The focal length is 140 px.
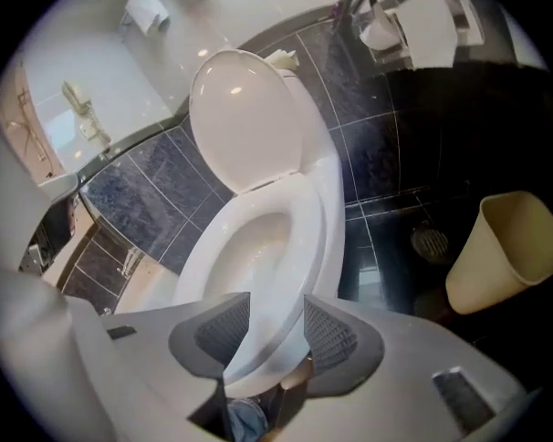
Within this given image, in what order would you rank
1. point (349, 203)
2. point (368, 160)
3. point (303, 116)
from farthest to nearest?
point (349, 203) → point (368, 160) → point (303, 116)

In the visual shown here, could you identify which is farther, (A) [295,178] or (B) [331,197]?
(A) [295,178]

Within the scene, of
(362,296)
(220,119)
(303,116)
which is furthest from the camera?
(362,296)

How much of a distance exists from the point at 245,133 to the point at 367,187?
0.606 m

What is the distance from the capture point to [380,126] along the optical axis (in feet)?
1.328

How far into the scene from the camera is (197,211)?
0.640 m

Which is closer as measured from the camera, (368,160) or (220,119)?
(220,119)

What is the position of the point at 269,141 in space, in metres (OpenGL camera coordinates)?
(-0.019, 0.217, -0.349)

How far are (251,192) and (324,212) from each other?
0.812ft

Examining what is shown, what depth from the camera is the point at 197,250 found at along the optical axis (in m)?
0.354

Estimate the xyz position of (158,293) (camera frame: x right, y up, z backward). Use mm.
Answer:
(-487, -294, -421)

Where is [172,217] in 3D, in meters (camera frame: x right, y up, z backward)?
(-0.457, 0.019, -0.523)

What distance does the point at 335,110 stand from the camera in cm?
42.4

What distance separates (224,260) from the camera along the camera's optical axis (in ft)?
1.164

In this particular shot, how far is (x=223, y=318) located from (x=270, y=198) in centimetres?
30.5

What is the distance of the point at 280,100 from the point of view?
279 mm

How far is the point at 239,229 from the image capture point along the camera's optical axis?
1.282ft

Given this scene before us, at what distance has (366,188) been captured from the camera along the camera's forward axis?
617 millimetres

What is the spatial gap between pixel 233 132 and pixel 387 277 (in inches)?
27.66

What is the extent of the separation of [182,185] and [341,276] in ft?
2.685

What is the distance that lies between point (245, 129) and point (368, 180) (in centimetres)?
58.9

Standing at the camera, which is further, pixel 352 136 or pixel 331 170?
pixel 352 136

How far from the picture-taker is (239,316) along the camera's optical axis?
87mm
